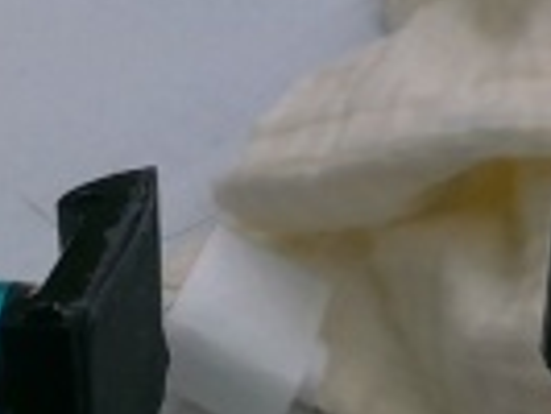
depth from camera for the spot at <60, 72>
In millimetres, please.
~268 millimetres.
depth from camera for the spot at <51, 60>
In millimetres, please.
~271 millimetres.
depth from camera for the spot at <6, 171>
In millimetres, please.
~240 millimetres.
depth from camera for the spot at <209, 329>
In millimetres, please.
~185 millimetres.
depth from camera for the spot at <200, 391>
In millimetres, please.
~189 millimetres.
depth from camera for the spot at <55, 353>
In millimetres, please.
~75 millimetres.
